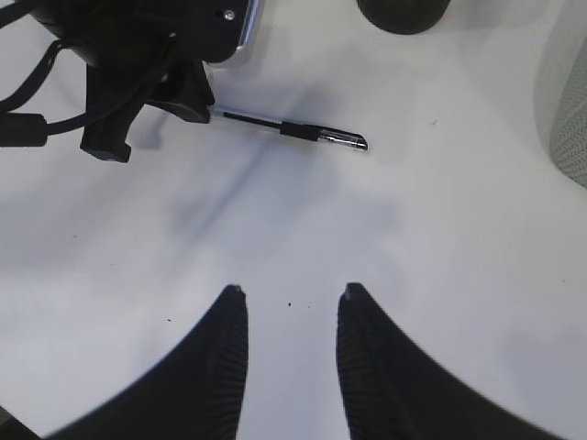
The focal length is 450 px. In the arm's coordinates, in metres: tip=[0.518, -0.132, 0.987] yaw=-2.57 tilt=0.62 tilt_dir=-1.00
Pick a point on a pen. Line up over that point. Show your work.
Pen: pixel (294, 130)
Going straight down, the gripper lands at: (284, 293)
Gap right in the image ≈ 0.009 m
Gap up in the image ≈ 0.124 m
Image right, in the arm's axes = (cos(yaw), sin(yaw)) = (cos(-2.57), sin(-2.57)) = (-0.841, -0.541)
Image up, in the arm's axes = (-sin(yaw), cos(yaw)) = (0.541, -0.841)
Move = gap right × image right + gap up × image up = 0.009 × (-0.841, -0.541) + 0.124 × (0.541, -0.841) = (0.060, -0.109) m
New position = tip + move = (0.518, -0.132) + (0.060, -0.109) = (0.578, -0.241) m
Distance to move = √(0.060² + (-0.109)²) = 0.124 m
Already lined up (within 0.02 m)? 0.124 ≥ 0.02, so no
